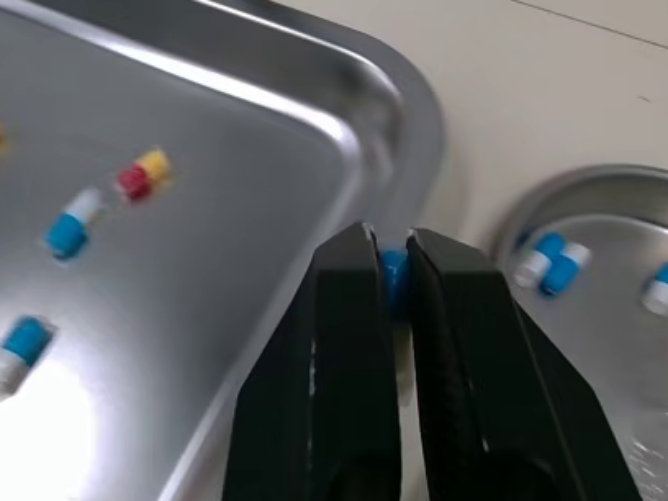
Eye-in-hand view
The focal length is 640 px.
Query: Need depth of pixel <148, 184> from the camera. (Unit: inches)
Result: Depth: 8.3 in.
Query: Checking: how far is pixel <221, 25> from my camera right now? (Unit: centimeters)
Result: Around 22.7 cm.
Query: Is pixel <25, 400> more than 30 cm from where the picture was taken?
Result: No.
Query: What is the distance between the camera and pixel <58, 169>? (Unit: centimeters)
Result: About 21.4 cm.
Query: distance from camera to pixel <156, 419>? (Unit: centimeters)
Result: Close to 17.4 cm.
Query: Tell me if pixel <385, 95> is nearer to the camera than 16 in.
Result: Yes.
